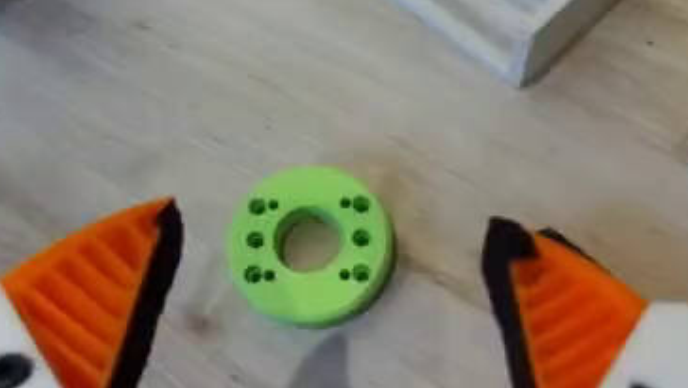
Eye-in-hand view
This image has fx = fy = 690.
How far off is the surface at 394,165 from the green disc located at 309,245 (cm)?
6.8 cm
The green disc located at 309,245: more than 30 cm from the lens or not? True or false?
true
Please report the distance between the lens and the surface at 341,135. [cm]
41.2 cm
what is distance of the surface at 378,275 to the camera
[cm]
35.8 cm
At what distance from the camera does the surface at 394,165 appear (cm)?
40.1 cm
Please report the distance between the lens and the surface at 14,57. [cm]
46.0 cm
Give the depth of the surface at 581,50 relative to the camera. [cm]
41.7 cm
